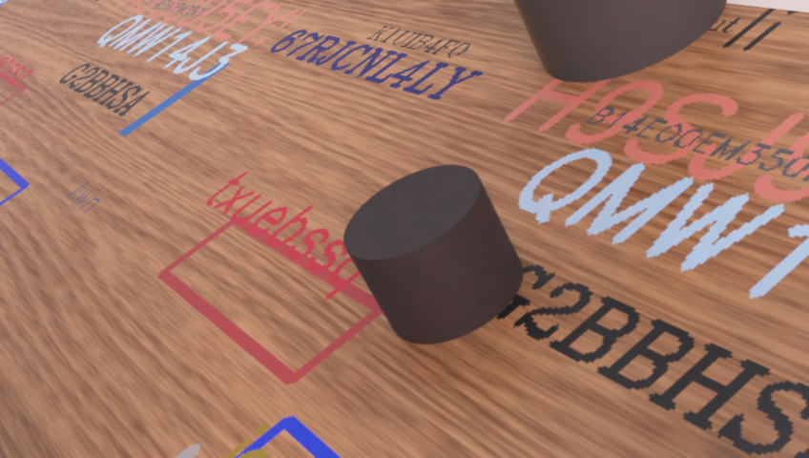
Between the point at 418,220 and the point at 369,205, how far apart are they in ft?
0.069

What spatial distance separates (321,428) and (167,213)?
16.3cm

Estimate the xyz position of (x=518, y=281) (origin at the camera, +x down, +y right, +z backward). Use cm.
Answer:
(1.2, 2.7, -28.9)

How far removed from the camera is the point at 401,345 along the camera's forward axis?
29.2 centimetres

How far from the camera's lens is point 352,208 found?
14.22 inches

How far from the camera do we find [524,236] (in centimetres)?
30.7

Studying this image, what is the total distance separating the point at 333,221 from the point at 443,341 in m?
0.085

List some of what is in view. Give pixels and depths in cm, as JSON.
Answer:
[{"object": "cylinder", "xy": [435, 254], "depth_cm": 27.2}]

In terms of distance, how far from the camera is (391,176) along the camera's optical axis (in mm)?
366

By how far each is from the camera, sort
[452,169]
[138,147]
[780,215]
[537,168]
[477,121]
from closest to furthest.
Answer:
[780,215] → [452,169] → [537,168] → [477,121] → [138,147]

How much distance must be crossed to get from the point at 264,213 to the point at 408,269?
4.77 inches

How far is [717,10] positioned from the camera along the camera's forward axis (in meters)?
0.354

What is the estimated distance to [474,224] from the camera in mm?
276

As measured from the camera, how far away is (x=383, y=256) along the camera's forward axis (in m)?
0.275

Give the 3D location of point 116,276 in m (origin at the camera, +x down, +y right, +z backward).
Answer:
(0.016, -0.095, -0.397)

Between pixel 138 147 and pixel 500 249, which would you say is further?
pixel 138 147

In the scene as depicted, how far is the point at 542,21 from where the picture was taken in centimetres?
35.5

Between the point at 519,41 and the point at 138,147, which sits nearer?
the point at 519,41
